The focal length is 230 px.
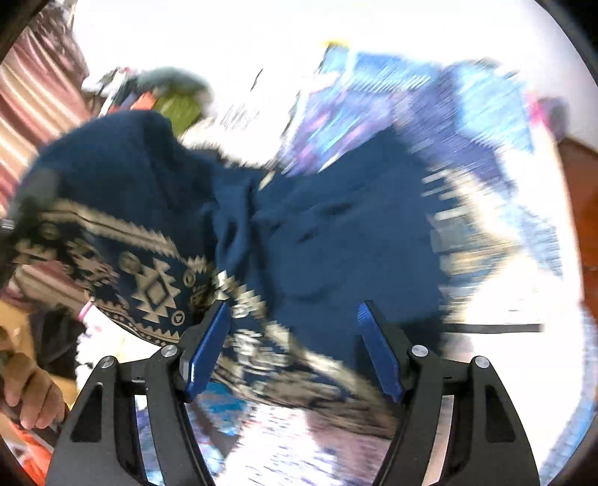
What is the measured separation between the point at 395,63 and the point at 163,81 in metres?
1.327

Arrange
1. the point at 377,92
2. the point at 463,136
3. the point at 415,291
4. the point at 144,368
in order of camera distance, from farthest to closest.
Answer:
1. the point at 377,92
2. the point at 463,136
3. the point at 415,291
4. the point at 144,368

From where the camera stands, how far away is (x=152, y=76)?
0.899 m

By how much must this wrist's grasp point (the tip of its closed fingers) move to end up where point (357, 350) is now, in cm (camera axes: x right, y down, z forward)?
(5.1, 4.6, 3.8)

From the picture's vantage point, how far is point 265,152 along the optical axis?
382 mm

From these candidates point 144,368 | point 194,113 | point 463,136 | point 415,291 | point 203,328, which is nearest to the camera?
point 144,368

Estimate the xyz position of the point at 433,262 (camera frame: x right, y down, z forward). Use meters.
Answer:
(0.115, 0.012, 0.163)

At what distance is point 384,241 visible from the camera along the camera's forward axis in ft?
0.625

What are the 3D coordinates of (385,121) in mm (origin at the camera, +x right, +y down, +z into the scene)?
(142, -193, 295)

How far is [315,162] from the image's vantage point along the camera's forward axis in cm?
30.7

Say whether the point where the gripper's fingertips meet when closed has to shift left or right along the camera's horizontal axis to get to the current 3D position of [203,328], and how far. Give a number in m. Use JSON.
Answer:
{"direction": "left", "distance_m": 0.038}

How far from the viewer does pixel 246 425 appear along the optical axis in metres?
0.176

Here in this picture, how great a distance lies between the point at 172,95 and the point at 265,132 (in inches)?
50.28

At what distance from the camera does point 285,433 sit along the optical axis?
158mm

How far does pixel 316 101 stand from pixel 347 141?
16.7 centimetres

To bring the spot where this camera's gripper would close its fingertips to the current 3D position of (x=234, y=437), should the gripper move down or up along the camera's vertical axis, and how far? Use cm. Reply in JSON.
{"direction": "down", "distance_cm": 15.7}

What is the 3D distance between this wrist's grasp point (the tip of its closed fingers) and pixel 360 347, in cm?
7.9

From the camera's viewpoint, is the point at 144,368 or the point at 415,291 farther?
the point at 415,291

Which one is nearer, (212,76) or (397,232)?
(397,232)

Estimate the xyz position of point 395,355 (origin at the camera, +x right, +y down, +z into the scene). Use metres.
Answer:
(0.036, 0.038, 0.069)

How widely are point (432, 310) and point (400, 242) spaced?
0.212ft

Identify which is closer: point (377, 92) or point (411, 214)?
point (411, 214)

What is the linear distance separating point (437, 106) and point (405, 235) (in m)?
0.326

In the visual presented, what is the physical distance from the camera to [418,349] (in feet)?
0.229

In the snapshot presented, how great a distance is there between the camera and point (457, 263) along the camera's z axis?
15.0 centimetres

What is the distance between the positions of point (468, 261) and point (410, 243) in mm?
54

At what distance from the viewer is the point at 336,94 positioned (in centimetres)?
35.5
